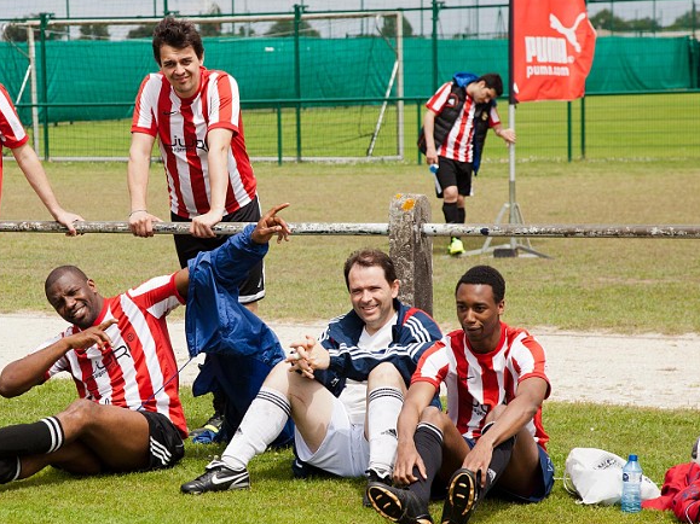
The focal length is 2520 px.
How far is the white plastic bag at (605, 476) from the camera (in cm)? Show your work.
Opposite edges: (565, 485), (659, 489)
Physical size ≈ 37.4 cm
Size in the image = sqrt((659 - 565)^2 + (489 - 485)^2) = 94 px
Depth = focal length * physical size / size in the image = 2520 * 37.4 / 94 = 1002.6 cm
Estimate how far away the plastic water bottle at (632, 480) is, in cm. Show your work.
Opposite edges: (632, 454), (631, 513)
Physical size ≈ 22.6 cm
Size in the image = sqrt((632 - 631)^2 + (513 - 454)^2) = 59 px
Depth = focal length * physical size / size in the image = 2520 * 22.6 / 59 = 965.3 cm
